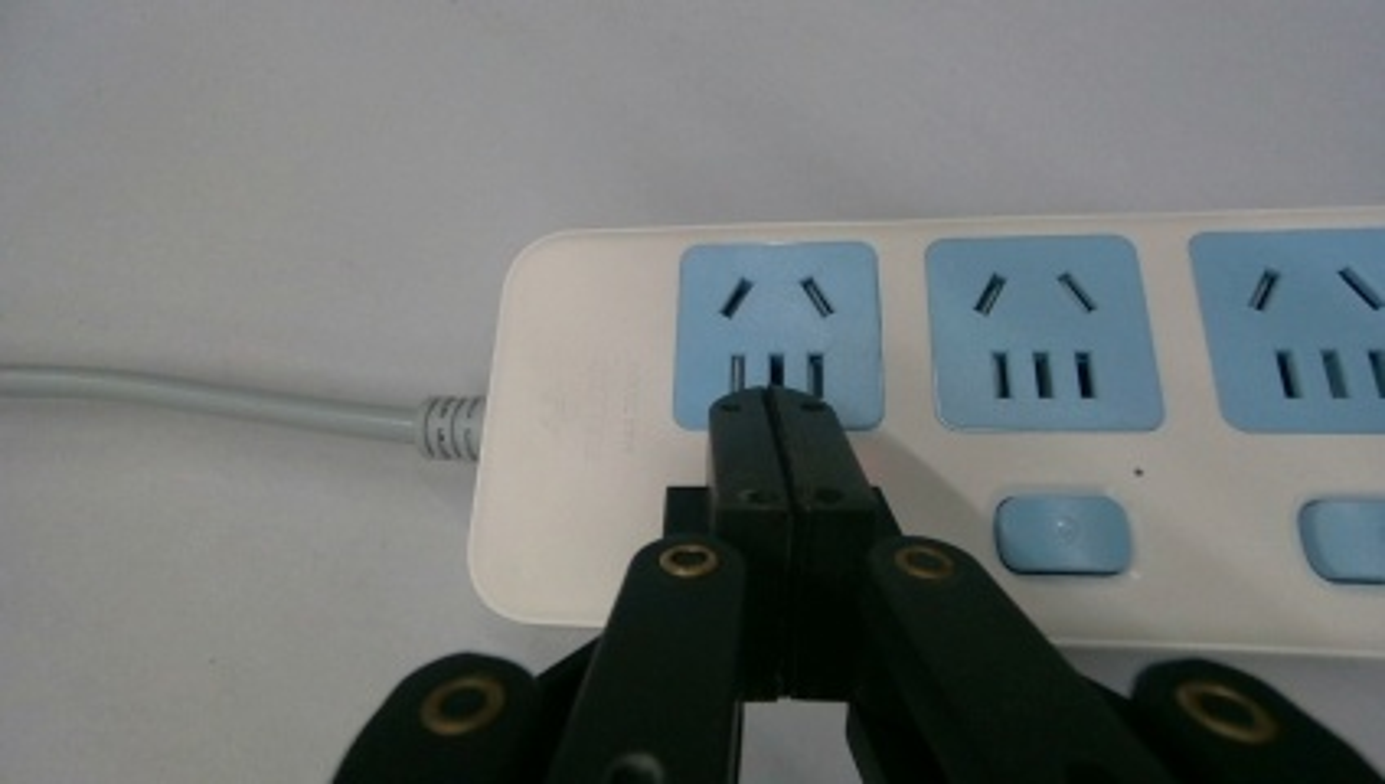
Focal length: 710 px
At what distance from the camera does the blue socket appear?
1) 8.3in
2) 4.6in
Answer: 2) 4.6in
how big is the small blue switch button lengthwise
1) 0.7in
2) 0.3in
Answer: 1) 0.7in
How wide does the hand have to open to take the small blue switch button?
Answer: 0.4in
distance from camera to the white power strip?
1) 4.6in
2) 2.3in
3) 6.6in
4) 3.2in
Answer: 1) 4.6in
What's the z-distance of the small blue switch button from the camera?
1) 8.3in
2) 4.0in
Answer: 2) 4.0in
